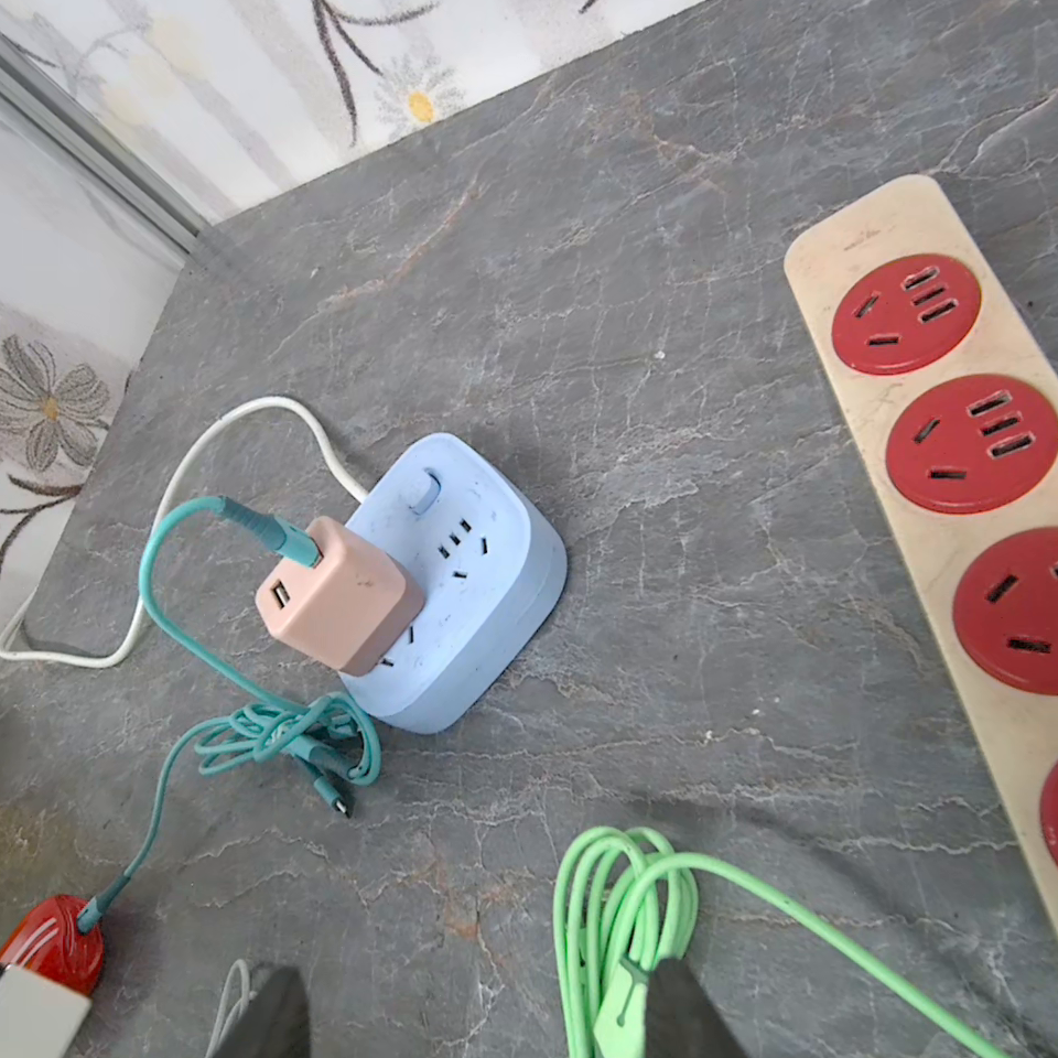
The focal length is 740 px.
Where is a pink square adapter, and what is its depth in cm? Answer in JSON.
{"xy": [338, 600], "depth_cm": 25.6}
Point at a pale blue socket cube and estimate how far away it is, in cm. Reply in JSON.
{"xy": [478, 589], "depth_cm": 27.0}
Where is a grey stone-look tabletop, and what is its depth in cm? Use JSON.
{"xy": [648, 293], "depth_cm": 31.5}
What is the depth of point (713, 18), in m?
0.356
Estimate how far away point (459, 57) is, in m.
0.480
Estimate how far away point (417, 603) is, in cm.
27.8
